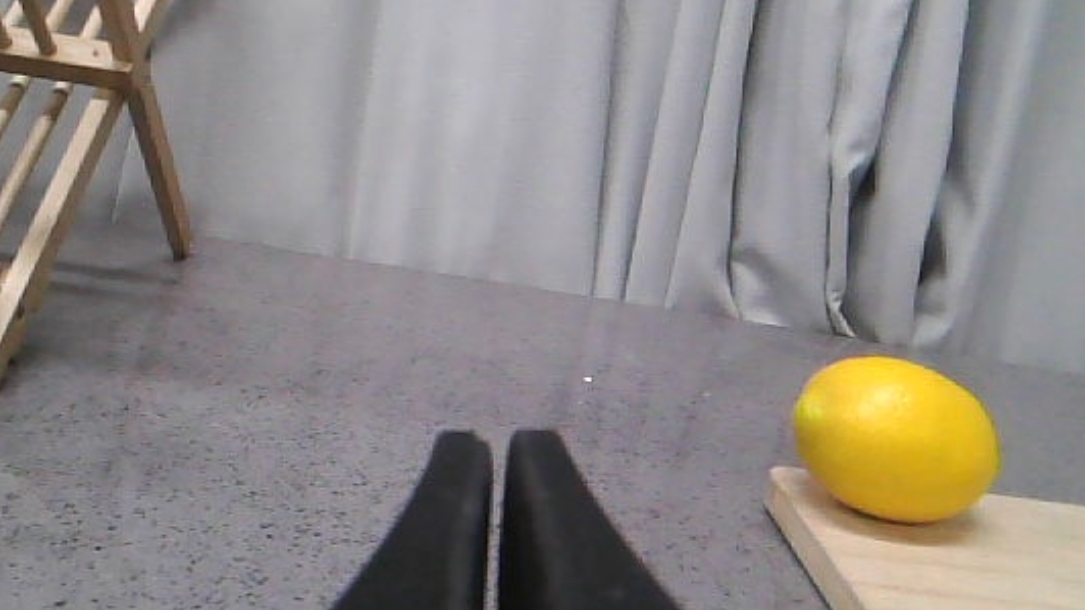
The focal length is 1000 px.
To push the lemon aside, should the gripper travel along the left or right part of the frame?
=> Right.
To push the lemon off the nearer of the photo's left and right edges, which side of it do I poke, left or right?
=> Left.
